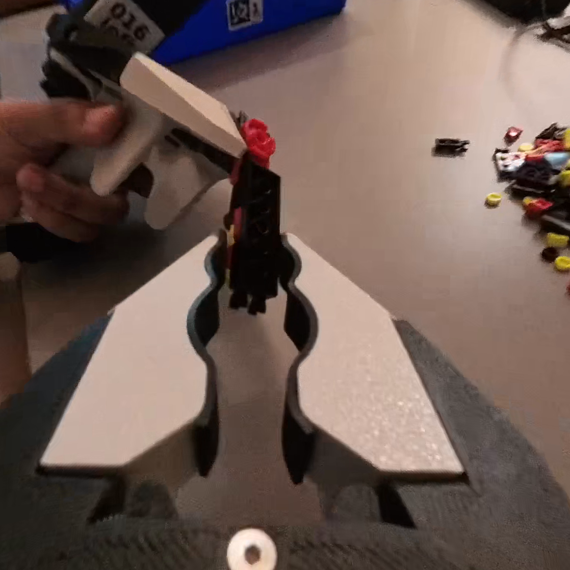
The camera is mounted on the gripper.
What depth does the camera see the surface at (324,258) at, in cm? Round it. Roughly 24 cm
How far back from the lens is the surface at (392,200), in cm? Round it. Roughly 27 cm
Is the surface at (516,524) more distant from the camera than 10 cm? No
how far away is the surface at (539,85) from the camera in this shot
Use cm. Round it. Roughly 35 cm
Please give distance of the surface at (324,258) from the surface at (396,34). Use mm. Roughly 317 mm
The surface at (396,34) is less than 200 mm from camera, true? No
